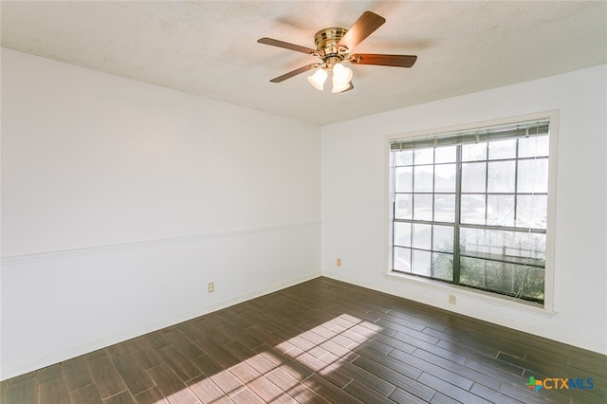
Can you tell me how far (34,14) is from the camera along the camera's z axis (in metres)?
1.73

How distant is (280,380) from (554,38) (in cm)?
328

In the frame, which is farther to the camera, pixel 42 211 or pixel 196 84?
pixel 196 84

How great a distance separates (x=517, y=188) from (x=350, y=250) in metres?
2.30

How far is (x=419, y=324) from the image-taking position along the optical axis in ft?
9.98

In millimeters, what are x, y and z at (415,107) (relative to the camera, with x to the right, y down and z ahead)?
(1467, -1231, 3605)

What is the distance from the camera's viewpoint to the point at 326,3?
63.1 inches

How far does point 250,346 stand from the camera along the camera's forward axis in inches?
104

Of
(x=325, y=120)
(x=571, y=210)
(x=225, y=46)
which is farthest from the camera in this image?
(x=325, y=120)

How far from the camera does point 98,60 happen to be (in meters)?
2.32

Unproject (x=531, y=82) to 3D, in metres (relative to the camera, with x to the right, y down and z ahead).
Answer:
(2.29, -1.19, 2.77)

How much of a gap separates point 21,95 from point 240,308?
2910 mm

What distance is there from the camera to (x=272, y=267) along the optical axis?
407 cm

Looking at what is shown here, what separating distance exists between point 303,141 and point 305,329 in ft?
9.13

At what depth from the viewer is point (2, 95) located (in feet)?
7.01

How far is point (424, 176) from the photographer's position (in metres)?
3.72

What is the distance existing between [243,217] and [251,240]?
1.13 ft

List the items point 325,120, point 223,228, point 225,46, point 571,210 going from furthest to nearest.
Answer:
point 325,120 > point 223,228 > point 571,210 > point 225,46

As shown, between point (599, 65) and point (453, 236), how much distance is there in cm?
206

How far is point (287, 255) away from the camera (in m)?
4.29

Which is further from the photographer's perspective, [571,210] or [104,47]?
[571,210]

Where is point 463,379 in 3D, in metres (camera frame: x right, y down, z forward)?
(1.26, 1.40, 2.17)
